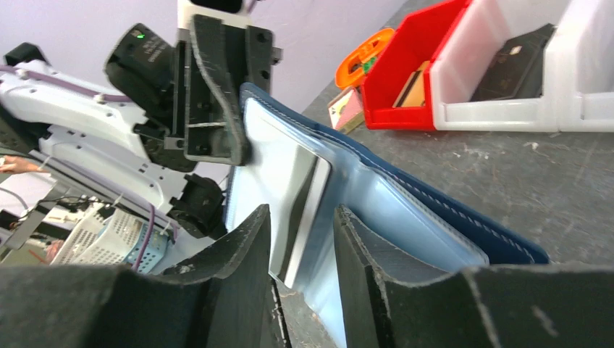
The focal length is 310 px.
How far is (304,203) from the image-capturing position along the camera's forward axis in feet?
0.480

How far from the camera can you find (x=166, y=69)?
11.10 inches

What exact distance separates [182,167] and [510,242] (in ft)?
1.093

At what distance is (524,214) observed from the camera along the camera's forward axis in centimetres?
26.4

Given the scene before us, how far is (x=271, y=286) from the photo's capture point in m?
0.448

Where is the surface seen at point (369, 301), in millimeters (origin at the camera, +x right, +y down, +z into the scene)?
(13, 26, 65)

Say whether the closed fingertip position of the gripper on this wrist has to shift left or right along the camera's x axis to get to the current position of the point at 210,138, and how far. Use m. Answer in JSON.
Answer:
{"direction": "left", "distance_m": 0.064}

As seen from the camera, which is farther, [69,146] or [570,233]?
[69,146]

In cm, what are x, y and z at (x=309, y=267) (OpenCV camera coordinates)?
(0.2, 4.7, 15.9)

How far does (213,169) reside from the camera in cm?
85.4

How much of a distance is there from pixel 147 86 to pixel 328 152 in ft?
0.739

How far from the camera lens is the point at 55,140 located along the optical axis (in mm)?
417

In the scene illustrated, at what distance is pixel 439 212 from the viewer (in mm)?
117

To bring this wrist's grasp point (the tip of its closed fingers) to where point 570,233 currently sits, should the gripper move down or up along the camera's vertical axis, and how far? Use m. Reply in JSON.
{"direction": "down", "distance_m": 0.027}

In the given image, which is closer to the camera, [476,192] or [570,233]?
[570,233]

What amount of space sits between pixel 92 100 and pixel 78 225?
0.852 metres

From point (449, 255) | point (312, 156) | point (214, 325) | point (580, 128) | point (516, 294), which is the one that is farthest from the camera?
point (580, 128)

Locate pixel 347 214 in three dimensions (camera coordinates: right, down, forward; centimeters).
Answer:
(1.7, 1.6, 12.6)

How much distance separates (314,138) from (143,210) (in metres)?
0.818

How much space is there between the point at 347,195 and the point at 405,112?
0.948ft

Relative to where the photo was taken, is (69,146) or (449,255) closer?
(449,255)

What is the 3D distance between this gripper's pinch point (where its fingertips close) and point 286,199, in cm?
1.0

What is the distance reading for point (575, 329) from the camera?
3.0 centimetres

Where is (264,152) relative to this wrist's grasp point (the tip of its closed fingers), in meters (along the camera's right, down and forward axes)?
(-0.019, -0.028, 0.010)

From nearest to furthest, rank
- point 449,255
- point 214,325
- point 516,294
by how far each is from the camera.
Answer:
point 516,294
point 214,325
point 449,255

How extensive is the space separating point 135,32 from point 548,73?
348 mm

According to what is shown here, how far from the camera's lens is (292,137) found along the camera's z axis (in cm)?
14.4
